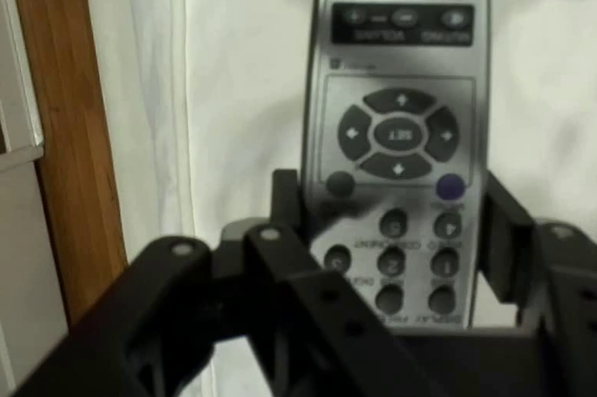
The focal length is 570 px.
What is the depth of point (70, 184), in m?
1.74
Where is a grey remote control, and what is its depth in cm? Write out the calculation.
Location: (398, 64)
Edges: (307, 94), (488, 100)
Size in pixels = √((488 − 307)² + (100 − 94)²) = 181 px
Real size ≈ 4.7 cm
Distance from the camera = focal length × real size / size in pixels = 570 × 4.7 / 181 = 14.8 cm
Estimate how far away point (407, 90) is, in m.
0.15
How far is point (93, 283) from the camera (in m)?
1.84
